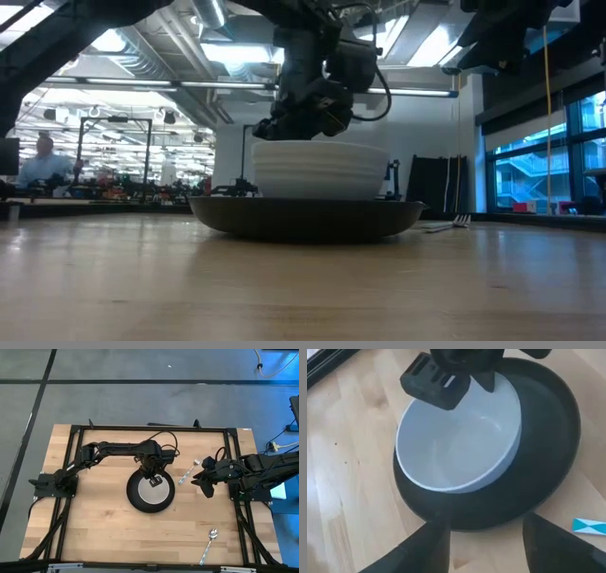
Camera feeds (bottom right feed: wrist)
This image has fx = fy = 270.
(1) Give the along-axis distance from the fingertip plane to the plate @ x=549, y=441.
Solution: approximately 229 mm
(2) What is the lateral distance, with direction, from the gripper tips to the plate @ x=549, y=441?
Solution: right 91 mm
